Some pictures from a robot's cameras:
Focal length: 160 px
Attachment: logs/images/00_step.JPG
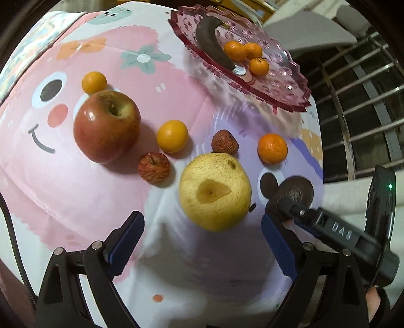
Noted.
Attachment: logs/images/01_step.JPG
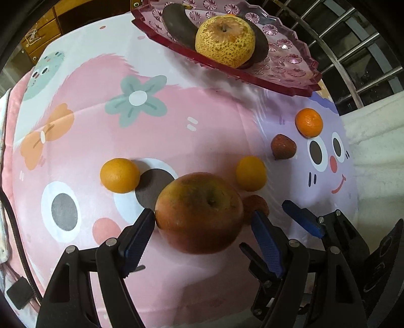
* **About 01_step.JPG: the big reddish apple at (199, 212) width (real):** 2.4 in.
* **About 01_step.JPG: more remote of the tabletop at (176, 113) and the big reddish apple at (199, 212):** The tabletop.
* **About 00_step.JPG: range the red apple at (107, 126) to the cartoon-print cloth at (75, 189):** 3.3 in.
